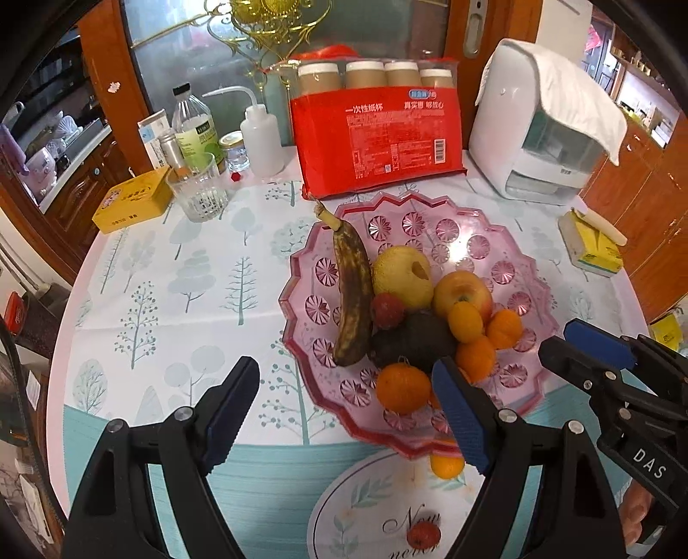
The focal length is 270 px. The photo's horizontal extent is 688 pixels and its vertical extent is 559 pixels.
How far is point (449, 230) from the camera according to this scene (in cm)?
30.0

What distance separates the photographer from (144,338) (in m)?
0.271

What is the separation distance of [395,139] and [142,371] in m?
0.464

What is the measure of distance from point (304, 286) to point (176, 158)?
0.404 metres

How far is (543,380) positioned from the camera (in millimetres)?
181

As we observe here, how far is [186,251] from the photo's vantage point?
0.341 meters

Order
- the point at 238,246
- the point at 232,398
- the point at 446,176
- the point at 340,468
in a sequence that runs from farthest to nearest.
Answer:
the point at 446,176 → the point at 238,246 → the point at 340,468 → the point at 232,398

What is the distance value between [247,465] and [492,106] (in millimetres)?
612

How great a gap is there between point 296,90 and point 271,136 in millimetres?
111

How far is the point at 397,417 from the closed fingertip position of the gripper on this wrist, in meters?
0.101

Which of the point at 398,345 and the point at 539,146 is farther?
the point at 539,146

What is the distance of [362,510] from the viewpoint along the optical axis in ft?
0.616

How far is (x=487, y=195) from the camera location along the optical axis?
1.323ft

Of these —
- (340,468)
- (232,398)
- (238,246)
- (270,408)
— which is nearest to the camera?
(232,398)

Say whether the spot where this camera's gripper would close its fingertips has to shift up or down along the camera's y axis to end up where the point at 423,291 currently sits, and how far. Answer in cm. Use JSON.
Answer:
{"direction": "up", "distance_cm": 3.5}

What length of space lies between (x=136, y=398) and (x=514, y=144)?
64.2cm

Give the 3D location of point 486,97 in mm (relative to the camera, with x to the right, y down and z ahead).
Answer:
(255, -342, 320)

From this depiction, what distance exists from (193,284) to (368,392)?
10.23 inches

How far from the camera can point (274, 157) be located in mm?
401

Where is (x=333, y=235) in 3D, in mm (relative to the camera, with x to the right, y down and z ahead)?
(-10, -58, 271)

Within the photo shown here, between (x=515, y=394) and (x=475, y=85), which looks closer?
(x=515, y=394)

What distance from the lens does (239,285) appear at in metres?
0.311

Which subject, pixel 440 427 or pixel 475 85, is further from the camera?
pixel 475 85

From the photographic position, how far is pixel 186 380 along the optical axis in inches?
9.81

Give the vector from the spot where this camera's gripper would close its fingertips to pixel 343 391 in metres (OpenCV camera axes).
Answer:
(0.001, 0.044, 0.069)

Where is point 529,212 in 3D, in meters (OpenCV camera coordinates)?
(0.352, -0.148, 0.389)

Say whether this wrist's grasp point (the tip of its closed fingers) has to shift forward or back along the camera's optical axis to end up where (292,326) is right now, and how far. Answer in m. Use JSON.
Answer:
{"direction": "forward", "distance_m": 0.081}
